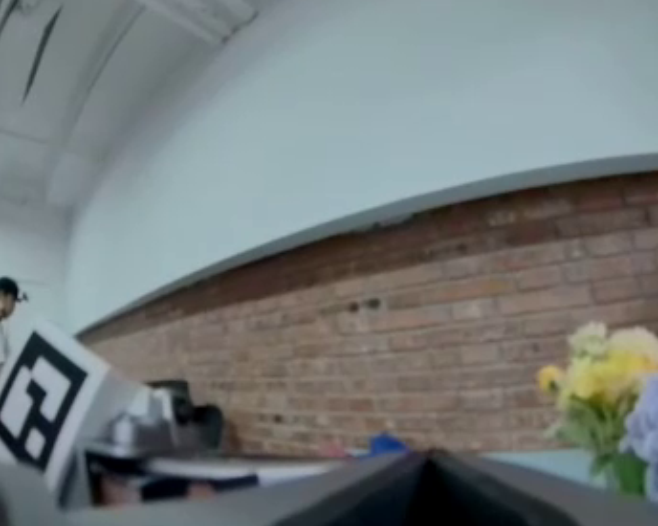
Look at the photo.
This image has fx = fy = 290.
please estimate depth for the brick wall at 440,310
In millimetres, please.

701

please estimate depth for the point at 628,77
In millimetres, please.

386

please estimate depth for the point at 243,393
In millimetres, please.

1127

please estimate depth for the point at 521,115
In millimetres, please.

534

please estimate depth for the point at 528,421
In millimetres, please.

504

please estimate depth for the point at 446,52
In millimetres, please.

685

